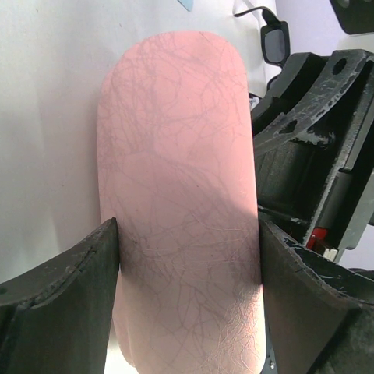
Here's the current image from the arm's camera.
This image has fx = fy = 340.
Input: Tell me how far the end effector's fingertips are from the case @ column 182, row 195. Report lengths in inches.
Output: 0.9 in.
